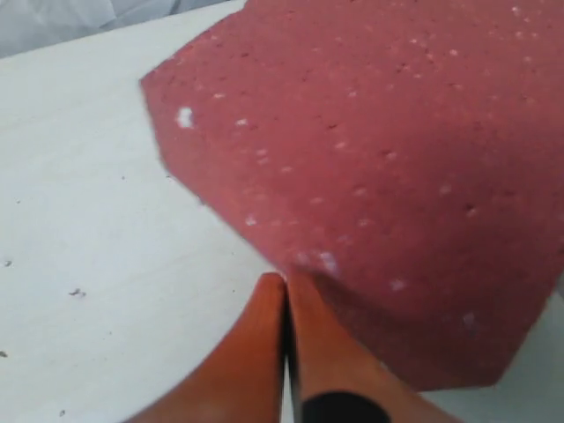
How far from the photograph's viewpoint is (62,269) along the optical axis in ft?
0.635

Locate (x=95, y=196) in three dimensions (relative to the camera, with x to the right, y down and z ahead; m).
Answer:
(-0.089, 0.002, 0.212)

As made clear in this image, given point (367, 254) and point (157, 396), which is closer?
point (367, 254)

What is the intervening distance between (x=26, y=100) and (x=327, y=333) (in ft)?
0.733

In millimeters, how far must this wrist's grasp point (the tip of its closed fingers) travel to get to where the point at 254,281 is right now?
78

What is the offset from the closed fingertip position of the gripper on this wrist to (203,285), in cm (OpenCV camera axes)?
(-3.6, 1.0, 7.4)

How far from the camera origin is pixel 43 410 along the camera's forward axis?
0.167m

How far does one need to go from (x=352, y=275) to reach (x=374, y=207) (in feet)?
0.059

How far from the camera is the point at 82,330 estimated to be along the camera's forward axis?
18.1 centimetres

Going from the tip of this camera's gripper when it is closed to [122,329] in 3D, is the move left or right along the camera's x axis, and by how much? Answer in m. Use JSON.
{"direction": "left", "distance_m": 0.068}

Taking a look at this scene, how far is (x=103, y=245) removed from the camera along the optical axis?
20.0 centimetres

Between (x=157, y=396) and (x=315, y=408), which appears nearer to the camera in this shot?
(x=315, y=408)

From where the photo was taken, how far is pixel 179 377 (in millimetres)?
175

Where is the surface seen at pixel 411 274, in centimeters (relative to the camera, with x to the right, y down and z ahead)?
(3.2, 2.0, 10.7)

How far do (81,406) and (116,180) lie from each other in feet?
0.330

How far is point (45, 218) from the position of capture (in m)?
0.204

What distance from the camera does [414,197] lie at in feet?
0.361

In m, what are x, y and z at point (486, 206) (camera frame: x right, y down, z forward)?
(0.052, 0.004, 0.111)

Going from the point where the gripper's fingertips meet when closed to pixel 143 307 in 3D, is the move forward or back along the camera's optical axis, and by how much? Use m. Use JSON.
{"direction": "forward", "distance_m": 0.067}

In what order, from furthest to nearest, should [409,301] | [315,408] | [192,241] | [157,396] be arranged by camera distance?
1. [192,241]
2. [157,396]
3. [409,301]
4. [315,408]

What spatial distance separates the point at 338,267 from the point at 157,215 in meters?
0.123

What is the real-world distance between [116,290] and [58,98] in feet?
0.381

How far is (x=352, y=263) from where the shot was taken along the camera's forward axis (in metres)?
0.109

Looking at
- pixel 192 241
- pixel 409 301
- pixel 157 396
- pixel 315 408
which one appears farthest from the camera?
pixel 192 241

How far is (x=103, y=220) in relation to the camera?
0.675 ft

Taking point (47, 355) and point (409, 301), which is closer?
point (409, 301)

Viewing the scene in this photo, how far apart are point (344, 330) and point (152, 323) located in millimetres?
122
